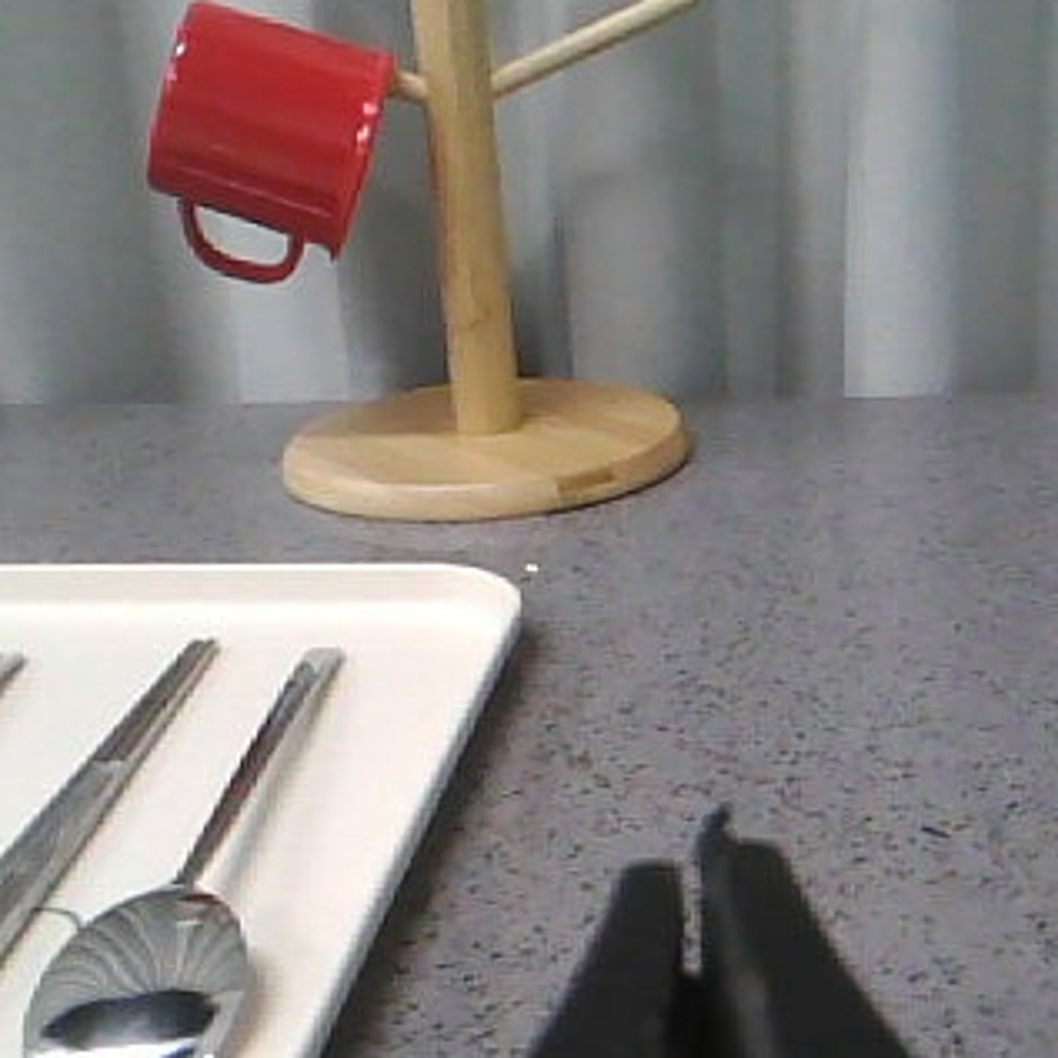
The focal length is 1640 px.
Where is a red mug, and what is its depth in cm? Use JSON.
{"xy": [265, 128], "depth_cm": 52.7}
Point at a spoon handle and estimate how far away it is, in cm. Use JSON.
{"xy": [318, 665], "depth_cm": 43.0}
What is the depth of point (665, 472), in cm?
58.1
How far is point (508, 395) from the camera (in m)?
0.60
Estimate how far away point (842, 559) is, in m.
0.50
